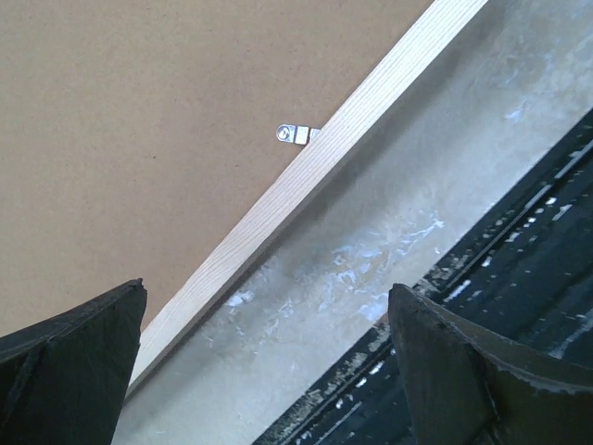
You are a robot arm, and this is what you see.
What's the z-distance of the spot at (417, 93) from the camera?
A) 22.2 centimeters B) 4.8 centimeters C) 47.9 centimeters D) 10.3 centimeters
A) 22.2 centimeters
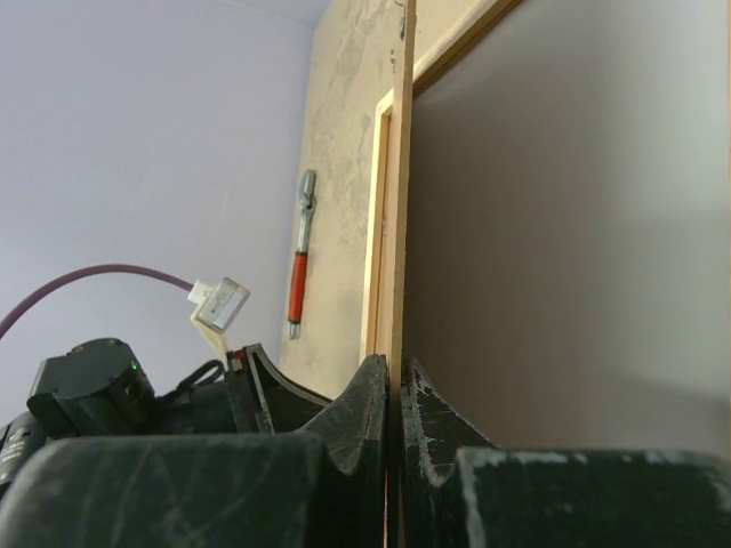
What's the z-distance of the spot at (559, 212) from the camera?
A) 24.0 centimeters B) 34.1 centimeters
A) 24.0 centimeters
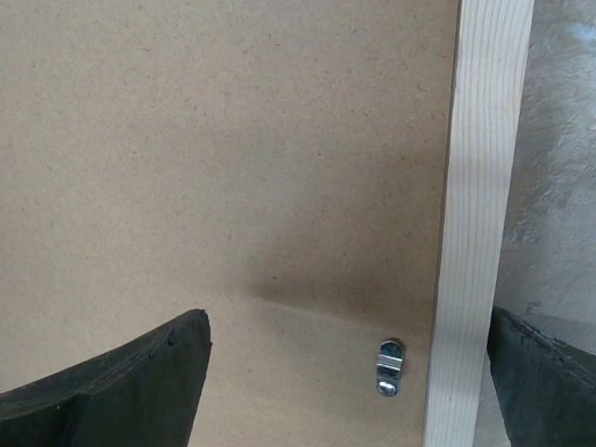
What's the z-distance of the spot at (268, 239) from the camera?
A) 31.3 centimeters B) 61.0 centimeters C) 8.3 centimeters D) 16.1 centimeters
D) 16.1 centimeters
